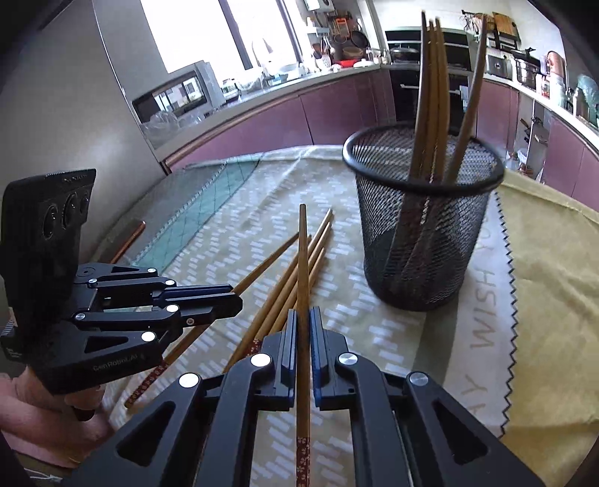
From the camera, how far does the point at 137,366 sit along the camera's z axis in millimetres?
82

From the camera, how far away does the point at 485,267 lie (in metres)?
0.139

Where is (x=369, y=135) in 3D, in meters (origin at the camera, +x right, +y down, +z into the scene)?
(0.043, -0.077, 0.124)

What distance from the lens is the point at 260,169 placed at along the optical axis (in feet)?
1.103

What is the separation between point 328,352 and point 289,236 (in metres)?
0.152

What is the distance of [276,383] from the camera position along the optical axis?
71mm

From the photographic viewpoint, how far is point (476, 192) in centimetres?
6.7

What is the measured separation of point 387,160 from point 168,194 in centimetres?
43.7

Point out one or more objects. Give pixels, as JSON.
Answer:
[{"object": "mesh holder", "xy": [423, 224]}]

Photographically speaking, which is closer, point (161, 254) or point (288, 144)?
point (161, 254)

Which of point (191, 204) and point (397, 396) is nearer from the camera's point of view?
point (397, 396)

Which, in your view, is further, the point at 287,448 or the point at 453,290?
the point at 453,290

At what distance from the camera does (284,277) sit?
7.27 inches

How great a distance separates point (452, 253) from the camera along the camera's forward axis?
10.0cm

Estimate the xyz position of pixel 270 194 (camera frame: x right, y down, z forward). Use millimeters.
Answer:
(-38, -81, 279)

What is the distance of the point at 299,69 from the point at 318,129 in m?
0.994

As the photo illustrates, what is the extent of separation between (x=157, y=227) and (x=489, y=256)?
445 millimetres

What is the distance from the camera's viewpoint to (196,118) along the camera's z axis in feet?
1.851
